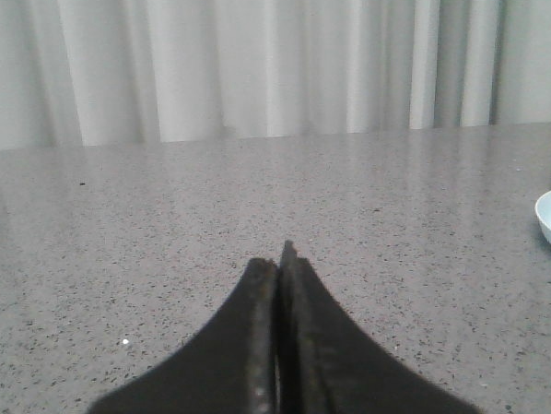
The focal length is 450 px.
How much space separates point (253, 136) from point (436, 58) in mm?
316

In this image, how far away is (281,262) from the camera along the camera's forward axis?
0.417ft

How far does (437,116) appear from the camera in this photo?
0.75m

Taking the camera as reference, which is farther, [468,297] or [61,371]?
[468,297]

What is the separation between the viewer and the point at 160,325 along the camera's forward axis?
0.914 feet

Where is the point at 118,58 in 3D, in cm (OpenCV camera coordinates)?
(-25.0, -23.6, 71.6)

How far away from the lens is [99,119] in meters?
0.74

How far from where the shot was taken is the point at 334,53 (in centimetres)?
71.1

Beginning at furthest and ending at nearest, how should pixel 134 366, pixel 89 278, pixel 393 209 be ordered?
pixel 393 209 > pixel 89 278 > pixel 134 366

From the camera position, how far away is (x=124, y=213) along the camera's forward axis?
45.8 centimetres

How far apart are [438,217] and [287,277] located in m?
0.33

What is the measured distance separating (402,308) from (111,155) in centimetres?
54.4

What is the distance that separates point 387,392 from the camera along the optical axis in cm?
6.4

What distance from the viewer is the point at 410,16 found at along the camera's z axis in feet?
2.25

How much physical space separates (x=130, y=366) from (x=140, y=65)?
0.59 metres

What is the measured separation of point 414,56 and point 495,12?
135 mm

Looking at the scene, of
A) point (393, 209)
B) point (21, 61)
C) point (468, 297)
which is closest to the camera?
point (468, 297)

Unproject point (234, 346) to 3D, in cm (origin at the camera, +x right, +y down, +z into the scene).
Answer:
(-0.7, 2.3, 7.6)

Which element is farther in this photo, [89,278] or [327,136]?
[327,136]

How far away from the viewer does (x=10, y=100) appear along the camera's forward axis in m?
0.73

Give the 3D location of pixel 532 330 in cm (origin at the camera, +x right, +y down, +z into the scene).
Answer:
(14.2, 6.8, 25.4)

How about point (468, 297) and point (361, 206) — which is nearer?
point (468, 297)

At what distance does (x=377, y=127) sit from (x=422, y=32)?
16.0 centimetres
